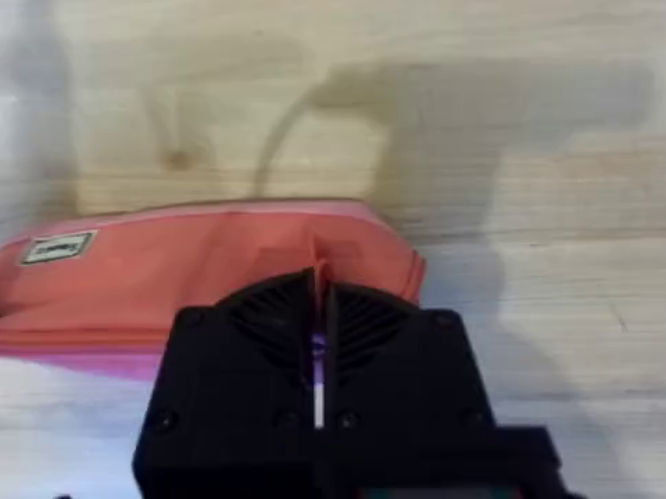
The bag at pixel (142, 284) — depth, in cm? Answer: 21.5
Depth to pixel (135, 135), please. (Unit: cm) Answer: 27.2
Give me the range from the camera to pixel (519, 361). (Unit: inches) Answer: 11.3
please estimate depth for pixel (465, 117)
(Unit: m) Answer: 0.262
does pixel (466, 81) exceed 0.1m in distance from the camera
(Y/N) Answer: Y
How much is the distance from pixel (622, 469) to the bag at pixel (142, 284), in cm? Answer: 28.1
